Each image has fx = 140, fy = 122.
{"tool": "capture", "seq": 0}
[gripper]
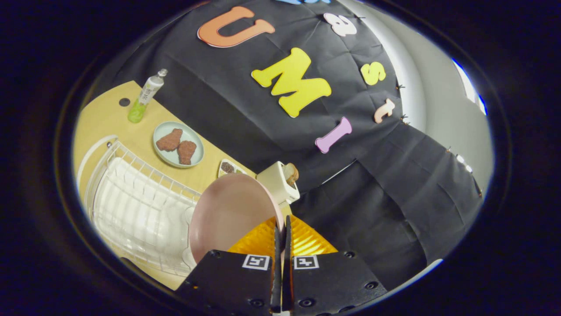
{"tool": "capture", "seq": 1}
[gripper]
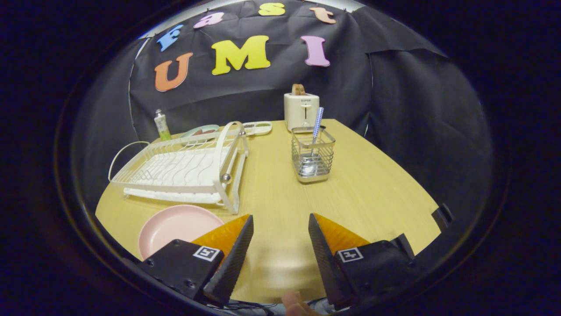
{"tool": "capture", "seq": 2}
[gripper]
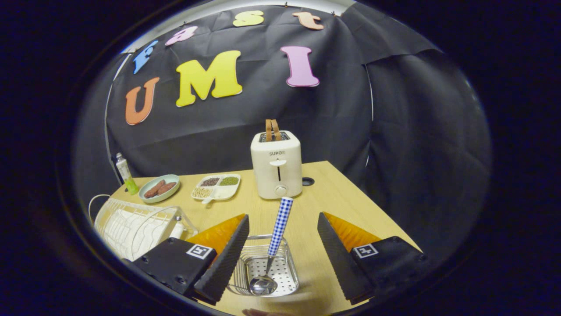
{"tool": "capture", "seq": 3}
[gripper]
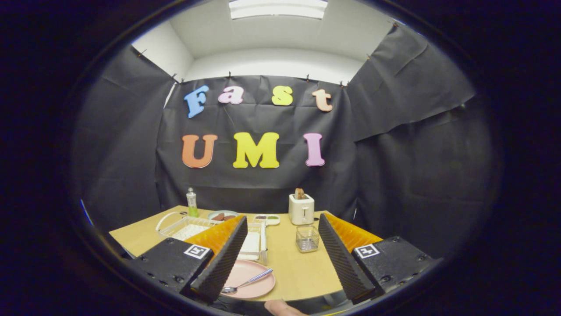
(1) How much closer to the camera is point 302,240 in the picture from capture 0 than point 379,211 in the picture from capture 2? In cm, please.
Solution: 17.3 cm.
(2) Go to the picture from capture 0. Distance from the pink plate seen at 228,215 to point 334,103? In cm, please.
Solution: 79.5 cm.
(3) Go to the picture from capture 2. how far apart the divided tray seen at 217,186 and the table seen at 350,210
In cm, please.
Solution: 39.7 cm.
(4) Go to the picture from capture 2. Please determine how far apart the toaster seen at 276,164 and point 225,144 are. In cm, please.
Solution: 39.8 cm.
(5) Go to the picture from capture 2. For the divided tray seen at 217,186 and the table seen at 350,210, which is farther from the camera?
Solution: The divided tray.
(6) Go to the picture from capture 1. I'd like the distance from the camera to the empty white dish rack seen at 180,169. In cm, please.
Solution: 32.0 cm.
